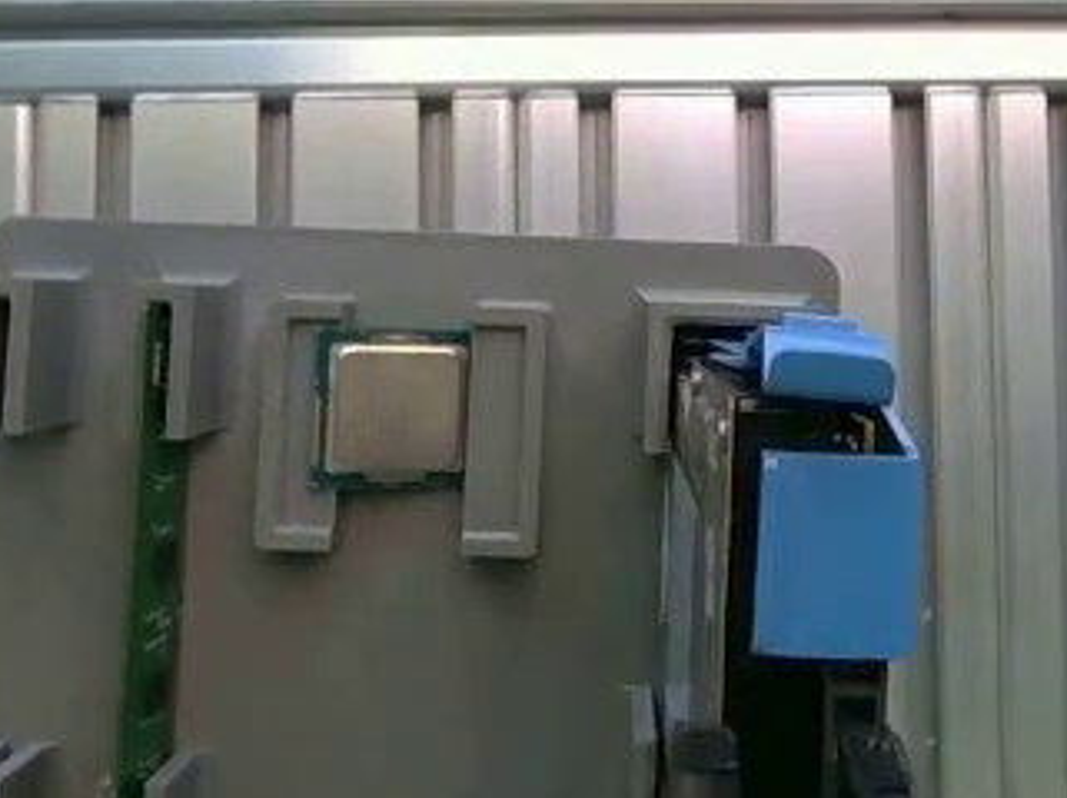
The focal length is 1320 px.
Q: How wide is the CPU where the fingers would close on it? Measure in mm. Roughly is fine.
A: 31 mm
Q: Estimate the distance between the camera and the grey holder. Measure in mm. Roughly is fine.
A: 307 mm
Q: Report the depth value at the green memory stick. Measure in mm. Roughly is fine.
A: 292 mm
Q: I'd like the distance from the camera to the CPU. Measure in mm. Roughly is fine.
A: 303 mm
